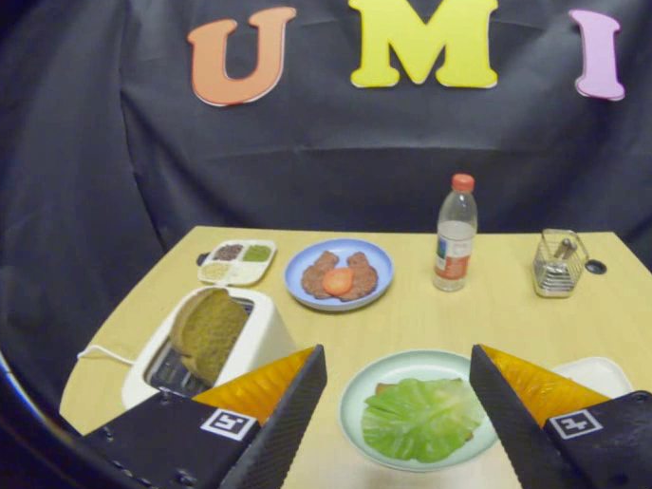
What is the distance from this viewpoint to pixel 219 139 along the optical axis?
0.78 meters

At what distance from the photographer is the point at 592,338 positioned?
33.1cm

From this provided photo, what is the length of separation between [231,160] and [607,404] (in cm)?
90.2

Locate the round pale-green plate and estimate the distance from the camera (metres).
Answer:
[354,398], 0.339 metres

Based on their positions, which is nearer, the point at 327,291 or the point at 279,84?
the point at 327,291

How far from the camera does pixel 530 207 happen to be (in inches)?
27.75

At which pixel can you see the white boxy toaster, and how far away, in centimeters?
[271, 336], 29.7 centimeters

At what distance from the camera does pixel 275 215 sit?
0.89 meters

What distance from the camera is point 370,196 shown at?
0.80 metres

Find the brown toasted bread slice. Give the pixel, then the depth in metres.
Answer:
(209,333), 0.264 metres

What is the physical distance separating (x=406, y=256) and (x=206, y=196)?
64.5 cm

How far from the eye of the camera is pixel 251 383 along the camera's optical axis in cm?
11.3

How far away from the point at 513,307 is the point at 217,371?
18.33 inches

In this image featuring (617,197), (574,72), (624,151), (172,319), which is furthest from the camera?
(617,197)

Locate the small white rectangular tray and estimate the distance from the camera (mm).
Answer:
[602,371], 266 mm

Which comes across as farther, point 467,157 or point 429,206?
point 429,206

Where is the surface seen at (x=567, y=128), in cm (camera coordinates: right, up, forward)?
(59.2, 33.6, 53.7)

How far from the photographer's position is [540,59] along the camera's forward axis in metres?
0.46

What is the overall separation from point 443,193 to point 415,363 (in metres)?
0.54

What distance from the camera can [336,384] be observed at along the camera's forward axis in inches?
15.32

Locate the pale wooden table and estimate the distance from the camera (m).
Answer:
(623,317), 0.333 m

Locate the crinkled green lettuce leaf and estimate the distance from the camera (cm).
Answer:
(421,420), 28.4 cm

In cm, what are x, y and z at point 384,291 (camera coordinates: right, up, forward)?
(10.3, -9.9, 53.9)
